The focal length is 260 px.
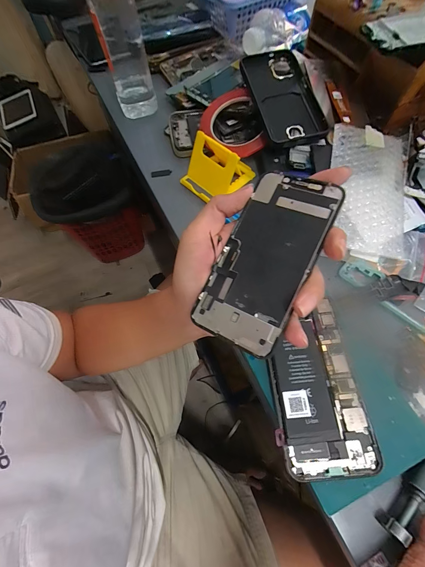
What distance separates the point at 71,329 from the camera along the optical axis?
0.36 meters

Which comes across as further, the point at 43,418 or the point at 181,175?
the point at 181,175

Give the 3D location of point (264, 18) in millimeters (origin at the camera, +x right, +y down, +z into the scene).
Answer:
(84, -430, 423)

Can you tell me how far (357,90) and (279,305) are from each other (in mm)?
399

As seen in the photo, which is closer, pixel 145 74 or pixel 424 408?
pixel 424 408

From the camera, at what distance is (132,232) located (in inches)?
41.68

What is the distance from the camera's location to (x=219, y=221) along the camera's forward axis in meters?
0.23

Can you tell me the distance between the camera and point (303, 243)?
198 millimetres

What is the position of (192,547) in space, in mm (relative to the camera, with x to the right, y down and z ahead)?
(-29, 374, 369)

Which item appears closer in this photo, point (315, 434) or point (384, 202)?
point (315, 434)

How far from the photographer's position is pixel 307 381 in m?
0.23

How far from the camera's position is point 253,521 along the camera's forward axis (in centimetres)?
39.4

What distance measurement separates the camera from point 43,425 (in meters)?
0.26

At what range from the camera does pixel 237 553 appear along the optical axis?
14.44 inches

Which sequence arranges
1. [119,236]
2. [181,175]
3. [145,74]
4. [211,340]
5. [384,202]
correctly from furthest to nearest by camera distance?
[119,236] → [211,340] → [145,74] → [181,175] → [384,202]

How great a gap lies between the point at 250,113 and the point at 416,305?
12.63 inches

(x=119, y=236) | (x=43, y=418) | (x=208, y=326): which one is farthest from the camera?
(x=119, y=236)

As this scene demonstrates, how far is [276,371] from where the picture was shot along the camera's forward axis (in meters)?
0.23

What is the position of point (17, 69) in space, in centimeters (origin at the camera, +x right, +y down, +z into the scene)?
(-120.9, -133.0, 161.4)

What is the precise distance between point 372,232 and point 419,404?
0.565ft

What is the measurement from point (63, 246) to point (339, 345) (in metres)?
1.26

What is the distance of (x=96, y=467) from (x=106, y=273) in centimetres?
97.2

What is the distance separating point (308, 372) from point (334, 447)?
5.8cm
